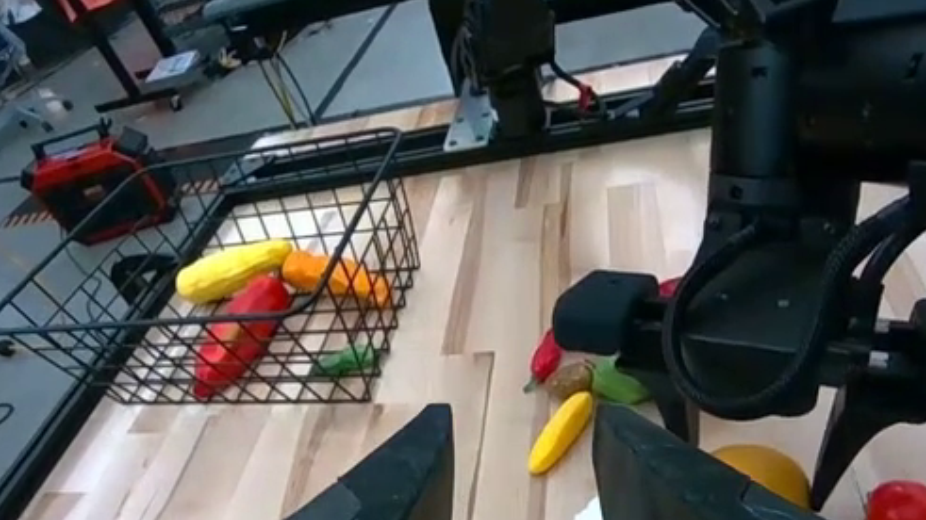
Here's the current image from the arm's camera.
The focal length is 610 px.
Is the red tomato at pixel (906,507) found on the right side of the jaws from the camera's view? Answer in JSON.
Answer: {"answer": true}
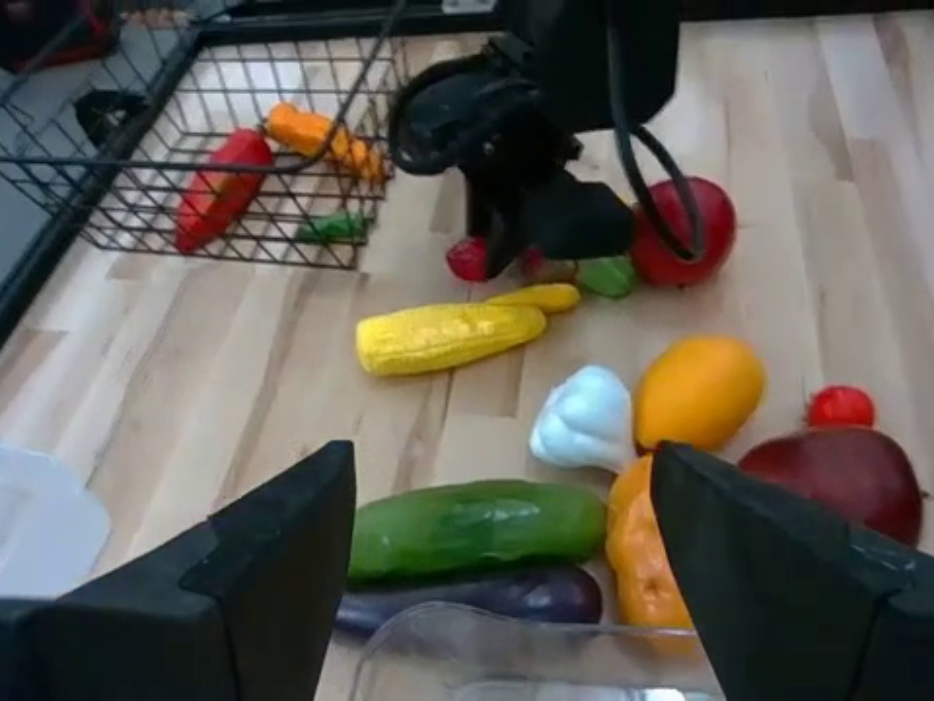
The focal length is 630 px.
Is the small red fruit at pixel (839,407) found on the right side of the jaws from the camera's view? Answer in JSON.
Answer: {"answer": true}
